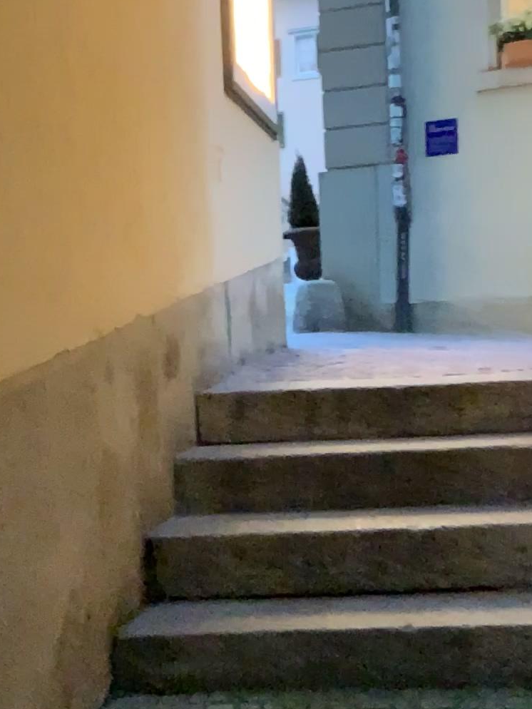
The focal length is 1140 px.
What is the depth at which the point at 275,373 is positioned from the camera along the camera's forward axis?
13.3 ft

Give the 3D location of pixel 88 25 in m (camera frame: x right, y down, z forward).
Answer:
(-0.40, -0.74, 2.69)

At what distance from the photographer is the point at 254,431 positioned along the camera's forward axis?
143 inches

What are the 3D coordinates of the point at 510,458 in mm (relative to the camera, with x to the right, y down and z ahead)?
(730, 308, 3344)

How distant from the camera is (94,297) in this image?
2.70 metres

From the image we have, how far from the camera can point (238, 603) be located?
2.93m

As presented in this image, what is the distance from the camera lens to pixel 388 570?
3.00m

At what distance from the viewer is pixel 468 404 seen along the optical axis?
3627mm

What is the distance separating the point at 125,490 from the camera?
9.48ft

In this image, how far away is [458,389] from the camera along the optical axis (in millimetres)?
3679

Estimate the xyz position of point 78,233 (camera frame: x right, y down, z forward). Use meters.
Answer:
(-0.41, -0.26, 2.59)

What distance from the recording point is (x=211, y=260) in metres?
3.95
